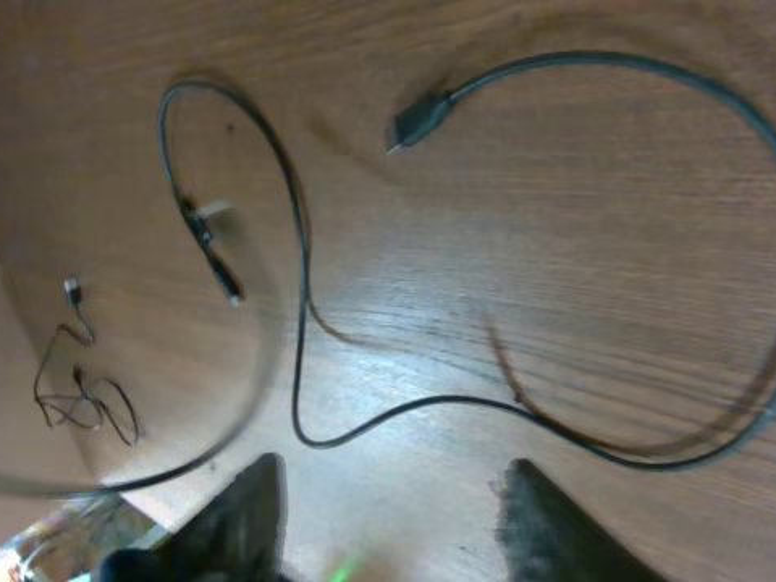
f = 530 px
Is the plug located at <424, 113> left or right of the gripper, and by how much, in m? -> Best guess: 0.010 meters right.
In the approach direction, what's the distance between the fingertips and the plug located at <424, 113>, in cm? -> The plug located at <424, 113> is 17.5 centimeters ahead.
